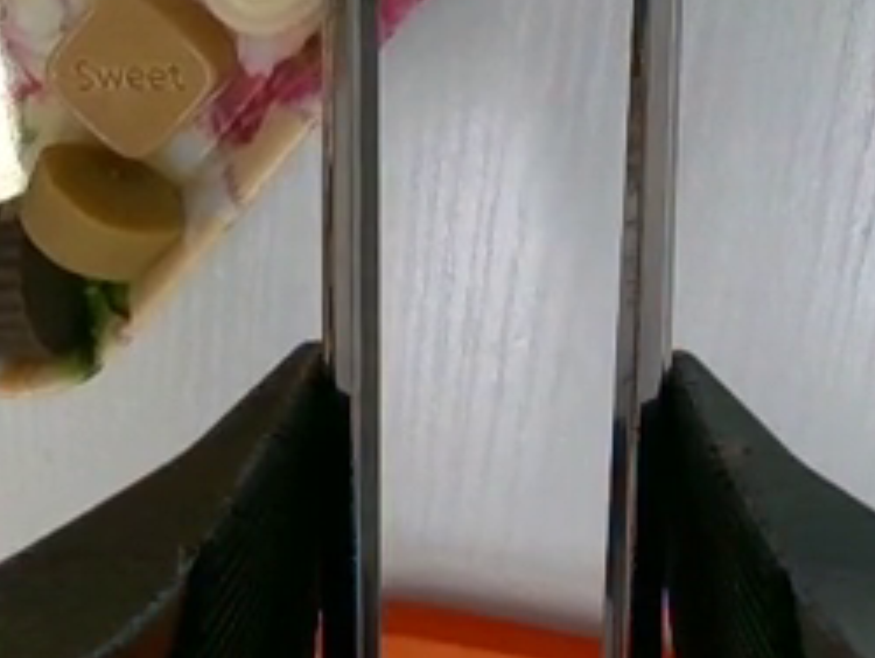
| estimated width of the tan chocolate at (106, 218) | 2.5 centimeters |
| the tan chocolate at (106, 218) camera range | 22.4 centimeters |
